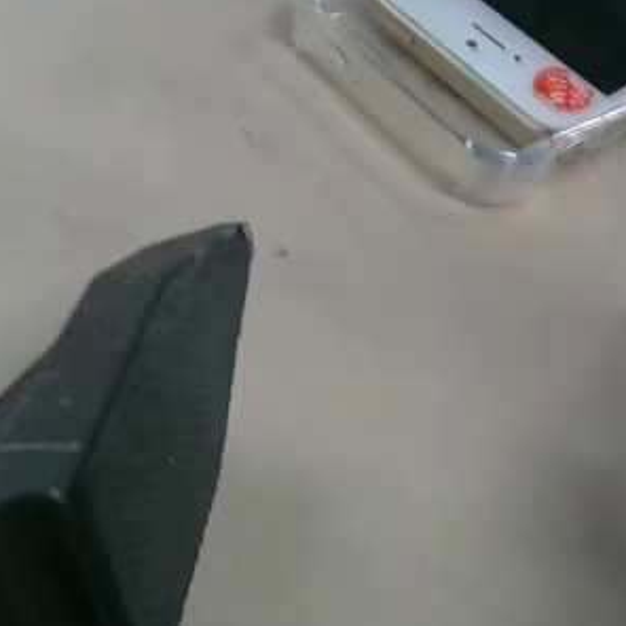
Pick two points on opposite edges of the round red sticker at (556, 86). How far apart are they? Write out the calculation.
True size ≈ 1.0 cm
Edges: (538, 72), (583, 108)
Apparent size = sqrt((583 - 538)^2 + (108 - 72)^2) = 58 px
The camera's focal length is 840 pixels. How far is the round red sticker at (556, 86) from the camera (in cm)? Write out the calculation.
Distance from the camera = focal length * true size / apparent size = 840 * 1.0 / 58 = 14.5 cm
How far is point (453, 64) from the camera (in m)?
0.144
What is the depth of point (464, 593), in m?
0.092
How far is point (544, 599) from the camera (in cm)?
9.4
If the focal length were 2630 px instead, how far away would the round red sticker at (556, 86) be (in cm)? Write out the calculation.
Distance from the camera = focal length * true size / apparent size = 2630 * 1.0 / 58 = 45.3 cm
